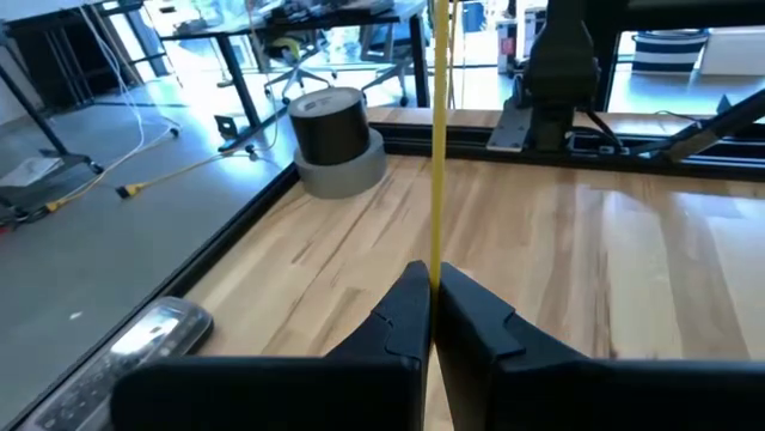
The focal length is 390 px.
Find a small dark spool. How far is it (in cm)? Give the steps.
Position in the image: (328, 114)
Opposite edges: (296, 135), (366, 117)
Span in the image = √((366 − 296)² + (135 − 117)²) = 72 px
Physical span ≈ 8.8 cm
Depth = focal length × physical span ÷ span in the image = 390 × 8.8 ÷ 72 = 47.7 cm
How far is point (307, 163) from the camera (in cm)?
49.2
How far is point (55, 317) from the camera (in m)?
1.54
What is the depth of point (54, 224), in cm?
207.8
